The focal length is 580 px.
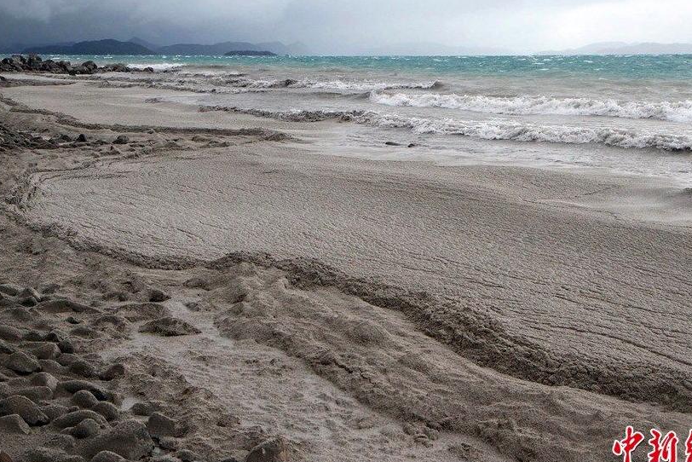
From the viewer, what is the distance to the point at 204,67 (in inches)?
1798

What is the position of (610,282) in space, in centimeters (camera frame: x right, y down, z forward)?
(162, 32, 357)

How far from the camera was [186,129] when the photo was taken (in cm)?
1049

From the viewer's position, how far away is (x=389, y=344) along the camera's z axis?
2942 mm

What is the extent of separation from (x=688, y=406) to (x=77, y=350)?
2784 mm

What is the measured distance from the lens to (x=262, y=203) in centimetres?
540

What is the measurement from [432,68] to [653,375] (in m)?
36.6

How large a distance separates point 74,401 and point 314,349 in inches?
44.2

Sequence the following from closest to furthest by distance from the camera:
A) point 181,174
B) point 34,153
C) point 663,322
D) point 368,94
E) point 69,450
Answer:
1. point 69,450
2. point 663,322
3. point 181,174
4. point 34,153
5. point 368,94

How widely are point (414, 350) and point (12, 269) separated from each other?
2.84 metres

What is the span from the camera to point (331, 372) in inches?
108

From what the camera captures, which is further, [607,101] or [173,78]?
[173,78]

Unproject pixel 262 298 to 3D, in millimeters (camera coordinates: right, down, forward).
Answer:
(-501, 404, 3435)

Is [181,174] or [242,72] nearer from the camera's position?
[181,174]

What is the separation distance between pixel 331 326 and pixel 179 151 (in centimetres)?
576

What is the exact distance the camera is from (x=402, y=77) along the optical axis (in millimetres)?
28076

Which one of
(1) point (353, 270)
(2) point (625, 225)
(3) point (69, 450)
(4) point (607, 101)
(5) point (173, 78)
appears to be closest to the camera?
(3) point (69, 450)

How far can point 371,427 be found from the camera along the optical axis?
7.79ft

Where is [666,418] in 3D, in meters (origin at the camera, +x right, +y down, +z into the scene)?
(1.29, 0.76, 2.36)

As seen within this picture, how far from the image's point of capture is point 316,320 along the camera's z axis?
126 inches

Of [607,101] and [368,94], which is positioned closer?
[607,101]

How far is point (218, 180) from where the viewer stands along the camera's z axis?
6.30 meters

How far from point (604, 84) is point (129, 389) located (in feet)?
67.8
